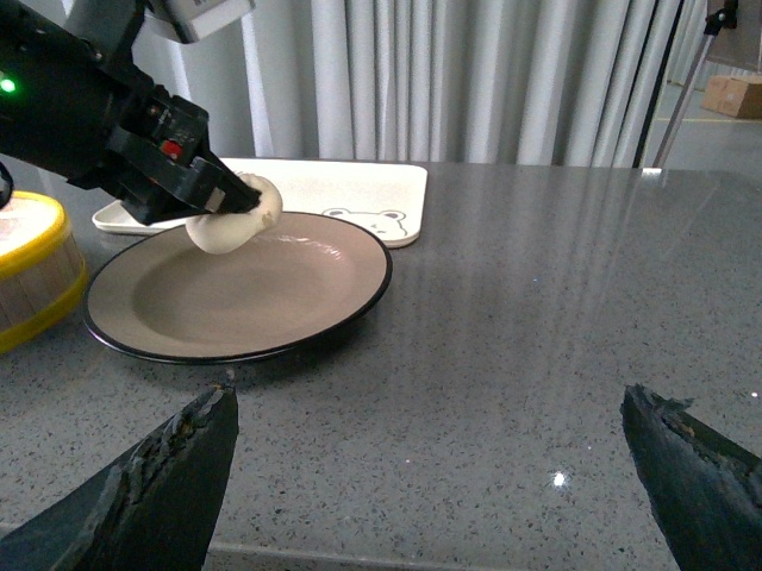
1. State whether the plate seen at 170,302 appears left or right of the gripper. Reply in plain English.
With respect to the fingers, the plate seen at 170,302 is located on the left.
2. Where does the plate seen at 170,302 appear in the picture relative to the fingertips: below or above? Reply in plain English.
In the picture, the plate seen at 170,302 is above the fingertips.
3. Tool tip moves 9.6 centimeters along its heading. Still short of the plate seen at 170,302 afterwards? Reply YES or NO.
YES
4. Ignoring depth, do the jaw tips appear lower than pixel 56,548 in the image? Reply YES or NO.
NO.
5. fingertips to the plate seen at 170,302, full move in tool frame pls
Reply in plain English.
The TCP reaches the plate seen at 170,302 after a tool-frame translation of 17.2 centimeters to the left, 12.1 centimeters down and 23.5 centimeters forward.
